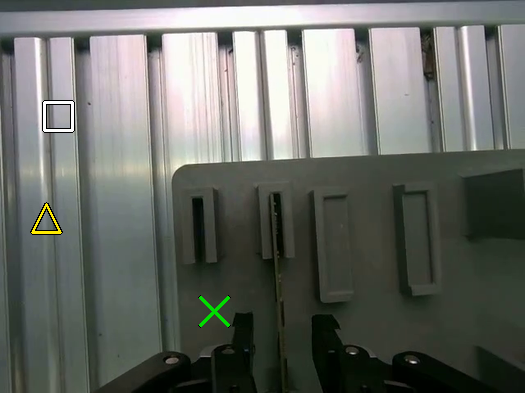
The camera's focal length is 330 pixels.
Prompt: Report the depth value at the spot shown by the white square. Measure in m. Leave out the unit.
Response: 0.177

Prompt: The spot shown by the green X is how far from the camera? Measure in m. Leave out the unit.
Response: 0.170

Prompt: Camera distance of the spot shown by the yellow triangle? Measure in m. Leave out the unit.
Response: 0.175

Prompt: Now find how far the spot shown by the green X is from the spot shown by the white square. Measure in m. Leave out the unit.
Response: 0.137

